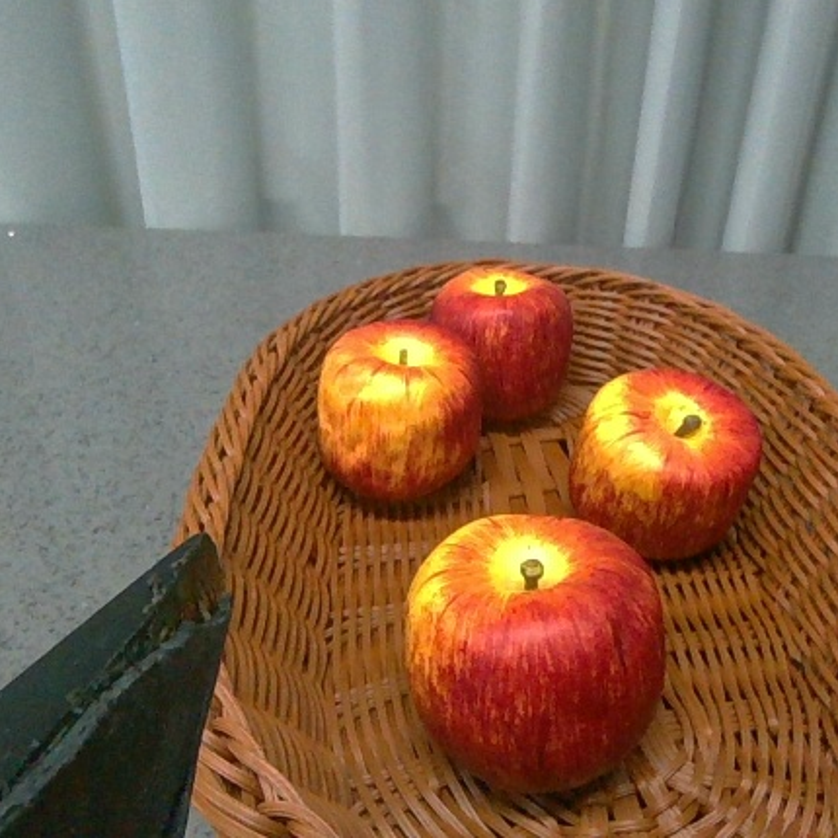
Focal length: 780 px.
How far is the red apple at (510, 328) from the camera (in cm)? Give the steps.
Real size ≈ 7.4 cm
Edges: (476, 267), (551, 401)
Size in the image = √((551 − 476)² + (401 − 267)²) = 154 px
Depth = focal length × real size / size in the image = 780 × 7.4 / 154 = 37.5 cm
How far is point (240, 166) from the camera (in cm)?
65.5
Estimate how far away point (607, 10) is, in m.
0.600
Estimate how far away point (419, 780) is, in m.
0.220
